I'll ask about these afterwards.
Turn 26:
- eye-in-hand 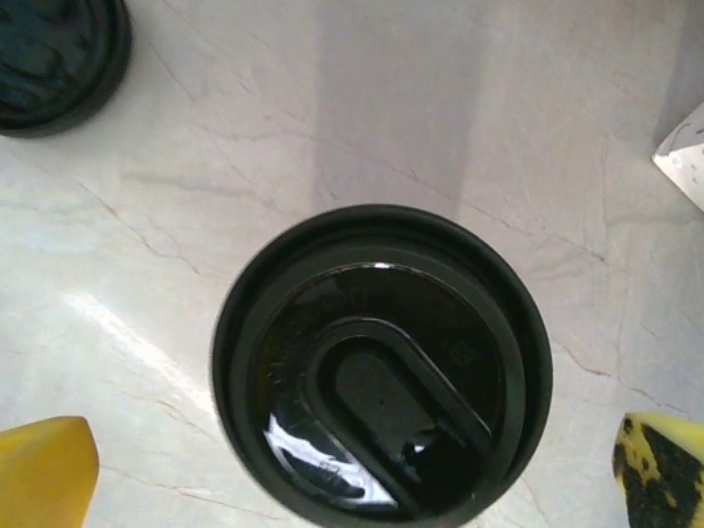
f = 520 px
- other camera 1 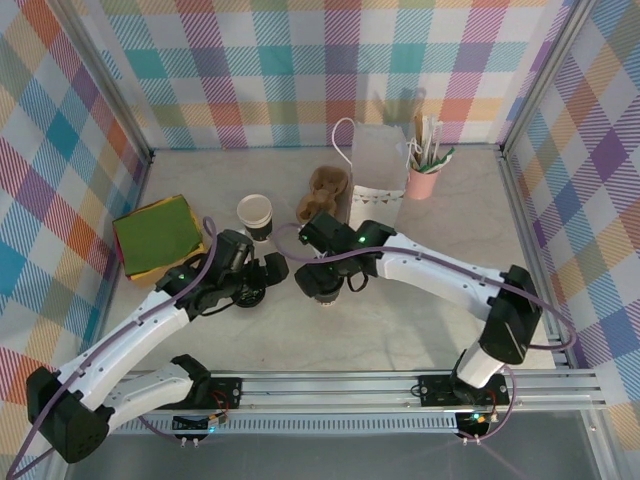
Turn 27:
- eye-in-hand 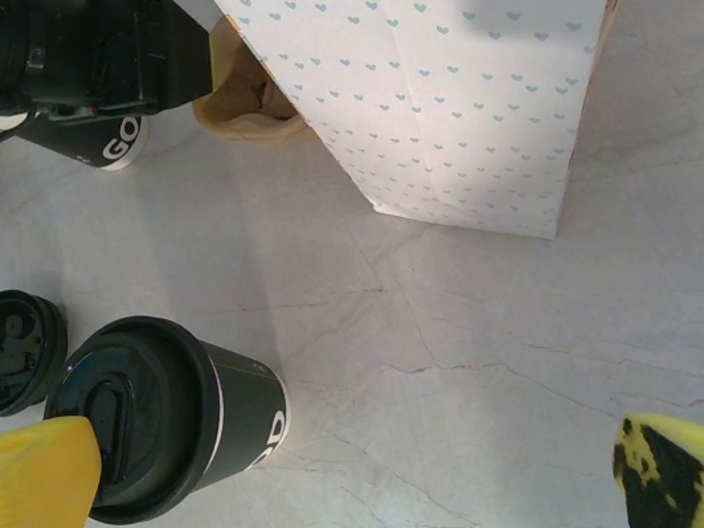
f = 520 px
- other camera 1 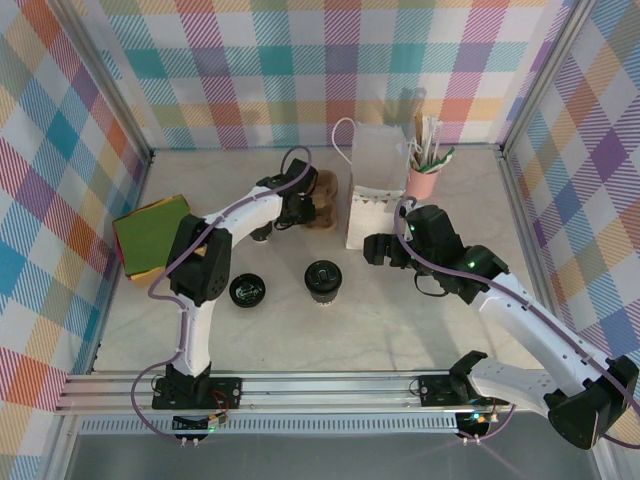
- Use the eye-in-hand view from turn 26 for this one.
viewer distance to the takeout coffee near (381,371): 0.127 metres
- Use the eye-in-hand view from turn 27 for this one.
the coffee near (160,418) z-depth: 0.213 metres
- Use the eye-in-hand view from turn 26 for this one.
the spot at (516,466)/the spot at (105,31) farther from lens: the spot at (105,31)
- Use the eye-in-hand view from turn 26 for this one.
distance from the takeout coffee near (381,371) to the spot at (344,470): 0.026 metres
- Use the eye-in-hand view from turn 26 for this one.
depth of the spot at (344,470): 0.127 metres
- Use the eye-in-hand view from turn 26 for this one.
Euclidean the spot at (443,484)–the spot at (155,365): 0.175 metres
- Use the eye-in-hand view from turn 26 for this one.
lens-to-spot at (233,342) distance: 0.132 metres
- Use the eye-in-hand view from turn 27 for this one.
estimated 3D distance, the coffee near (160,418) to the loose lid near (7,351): 0.257 metres
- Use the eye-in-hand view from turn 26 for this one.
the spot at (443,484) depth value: 0.123 metres
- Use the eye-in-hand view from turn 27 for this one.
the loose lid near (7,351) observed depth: 0.392 metres
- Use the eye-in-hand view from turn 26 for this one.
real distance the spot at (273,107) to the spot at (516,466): 0.189 metres
